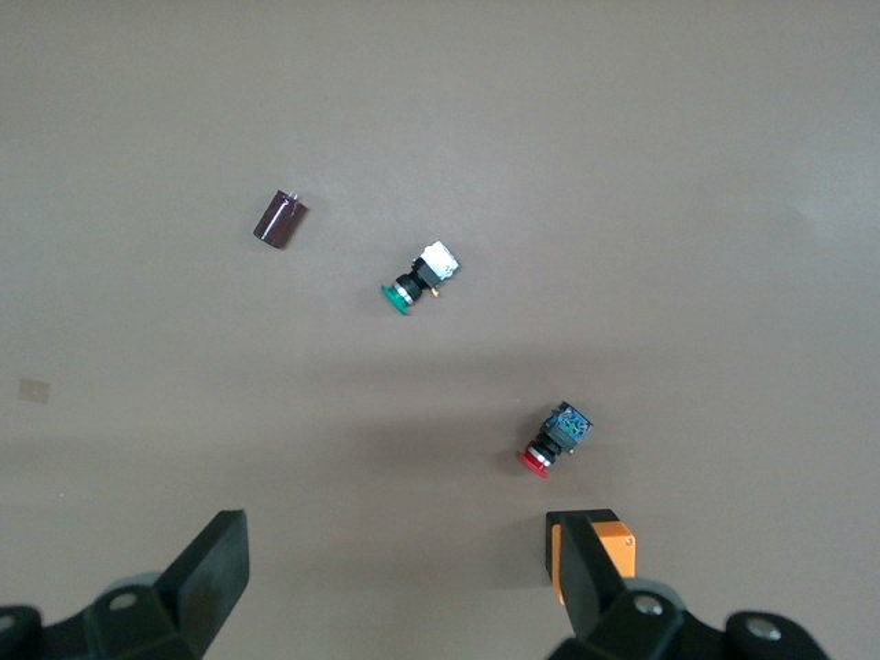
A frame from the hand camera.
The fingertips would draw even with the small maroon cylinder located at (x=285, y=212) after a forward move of 37.5 cm.
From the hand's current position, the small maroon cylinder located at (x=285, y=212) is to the left.
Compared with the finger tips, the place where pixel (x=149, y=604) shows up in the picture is lower.
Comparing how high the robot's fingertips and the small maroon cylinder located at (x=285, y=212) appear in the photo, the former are lower.
